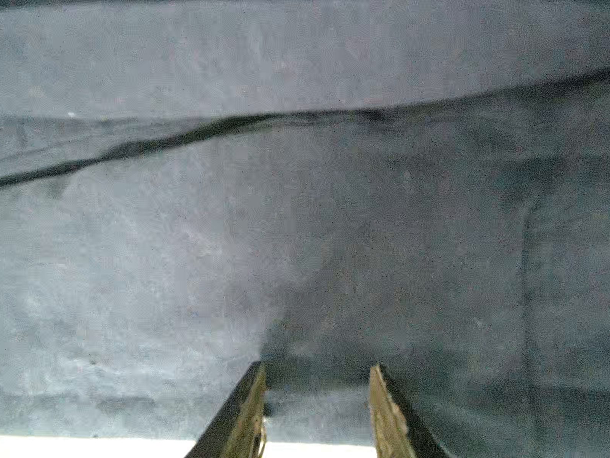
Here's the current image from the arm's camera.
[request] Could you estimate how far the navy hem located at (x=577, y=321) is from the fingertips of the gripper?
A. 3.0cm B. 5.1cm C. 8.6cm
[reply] C
